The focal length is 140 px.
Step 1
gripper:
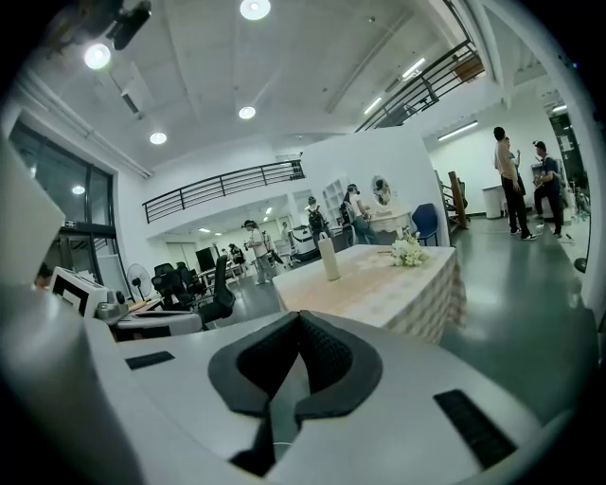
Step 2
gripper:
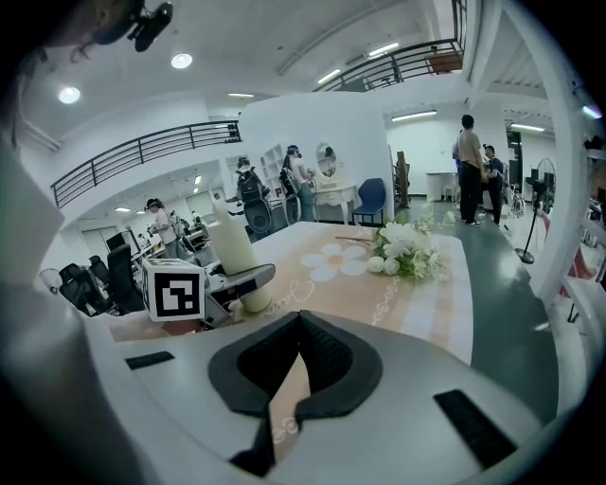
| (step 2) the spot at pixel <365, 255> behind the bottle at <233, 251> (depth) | 0.14 meters |
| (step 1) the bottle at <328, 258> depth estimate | 0.59 meters |
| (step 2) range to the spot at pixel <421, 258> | 0.21 meters |
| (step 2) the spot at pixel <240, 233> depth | 0.21 meters |
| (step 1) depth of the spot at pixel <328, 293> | 0.50 meters |
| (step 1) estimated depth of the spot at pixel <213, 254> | 2.95 meters |
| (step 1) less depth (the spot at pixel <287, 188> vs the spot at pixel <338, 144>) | the spot at pixel <338, 144> |
